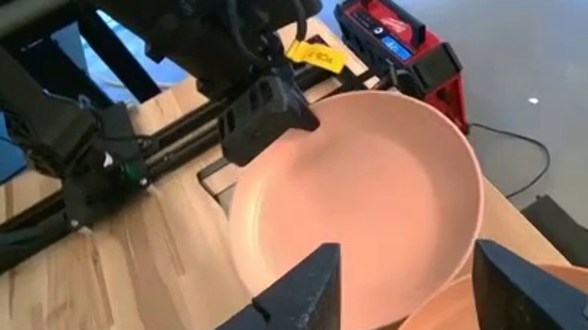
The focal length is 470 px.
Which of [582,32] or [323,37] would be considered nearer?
[323,37]

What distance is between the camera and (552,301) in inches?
2.71

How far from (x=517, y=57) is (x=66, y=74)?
1.515m

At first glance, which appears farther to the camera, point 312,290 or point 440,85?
point 440,85

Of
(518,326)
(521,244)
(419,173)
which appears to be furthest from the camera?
(419,173)

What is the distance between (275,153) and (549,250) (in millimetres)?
236

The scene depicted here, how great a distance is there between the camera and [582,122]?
4.789 ft

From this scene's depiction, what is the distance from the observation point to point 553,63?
5.403 feet

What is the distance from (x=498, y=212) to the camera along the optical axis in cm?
33.4

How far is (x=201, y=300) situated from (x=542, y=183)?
3.966 ft

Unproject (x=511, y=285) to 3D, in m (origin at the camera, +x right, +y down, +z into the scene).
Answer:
(0.038, 0.021, 0.077)

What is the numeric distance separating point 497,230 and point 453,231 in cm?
3.2

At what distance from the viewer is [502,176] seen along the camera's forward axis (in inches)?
57.17

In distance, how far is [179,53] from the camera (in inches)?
12.71

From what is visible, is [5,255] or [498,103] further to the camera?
[498,103]

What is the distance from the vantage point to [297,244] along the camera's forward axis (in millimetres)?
387

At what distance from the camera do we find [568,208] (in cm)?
130.9

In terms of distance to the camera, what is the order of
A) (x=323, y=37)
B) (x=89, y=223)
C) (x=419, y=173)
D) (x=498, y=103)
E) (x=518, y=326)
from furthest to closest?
(x=498, y=103) > (x=323, y=37) > (x=89, y=223) > (x=419, y=173) > (x=518, y=326)

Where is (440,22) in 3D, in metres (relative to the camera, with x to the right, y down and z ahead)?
(0.636, -0.620, 2.002)

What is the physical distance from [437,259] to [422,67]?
3.524 ft

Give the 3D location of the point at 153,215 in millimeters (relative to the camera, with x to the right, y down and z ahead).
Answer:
(-189, 71, 679)

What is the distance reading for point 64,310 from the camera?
0.635 metres

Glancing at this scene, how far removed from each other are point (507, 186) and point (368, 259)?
4.059 feet
